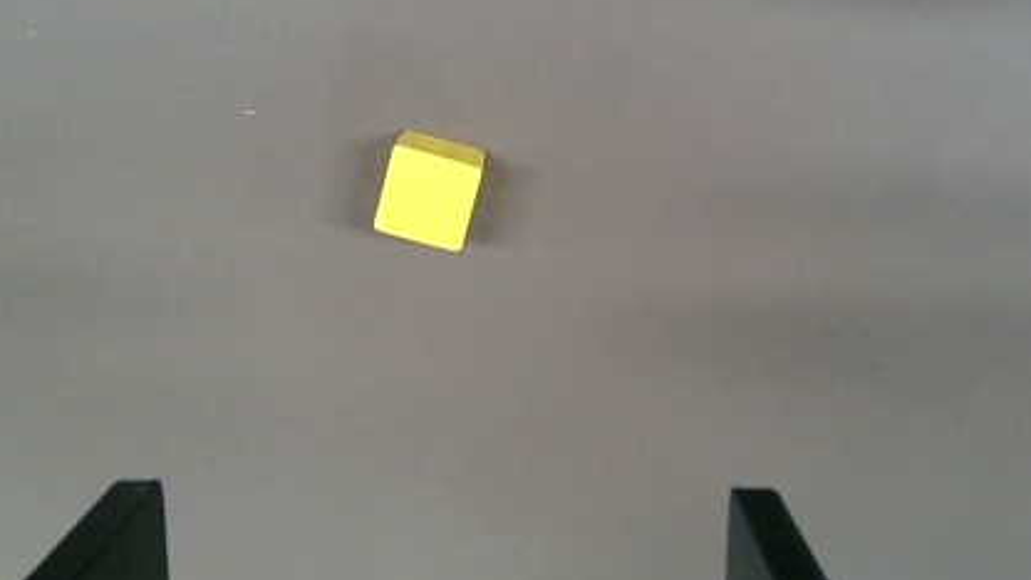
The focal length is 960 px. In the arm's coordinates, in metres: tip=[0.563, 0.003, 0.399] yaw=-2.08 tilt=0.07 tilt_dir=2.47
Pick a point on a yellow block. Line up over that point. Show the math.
Yellow block: pixel (432, 172)
Going straight down, the gripper lands at: (501, 141)
Gap right in the picture: about -0.036 m
Gap up in the picture: about -0.009 m
Picture right, in the arm's axes = (cos(yaw), sin(yaw)) = (cos(-2.08), sin(-2.08)) = (-0.487, -0.873)
Picture up, in the arm's axes = (-sin(yaw), cos(yaw)) = (0.873, -0.487)
Move = gap right * picture right + gap up * picture up = -0.036 * (-0.487, -0.873) + (-0.009) * (0.873, -0.487) = (0.010, 0.036) m
Goal = tip + move = (0.563, 0.003) + (0.010, 0.036) = (0.573, 0.039) m
Distance to move = sqrt(0.010^2 + 0.036^2) = 0.037 m
Lined up already (within 0.02 m)? 0.037 >= 0.02, so no
